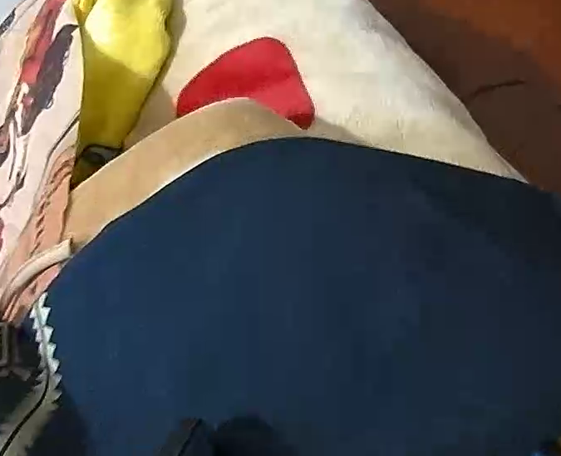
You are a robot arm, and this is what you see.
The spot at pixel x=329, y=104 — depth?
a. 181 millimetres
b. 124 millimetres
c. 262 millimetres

c. 262 millimetres

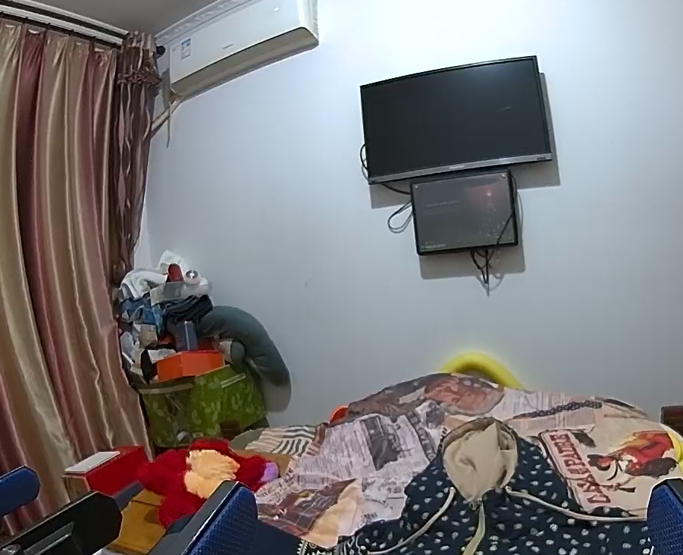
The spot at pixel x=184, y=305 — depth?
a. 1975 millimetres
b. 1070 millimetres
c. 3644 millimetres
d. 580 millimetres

a. 1975 millimetres

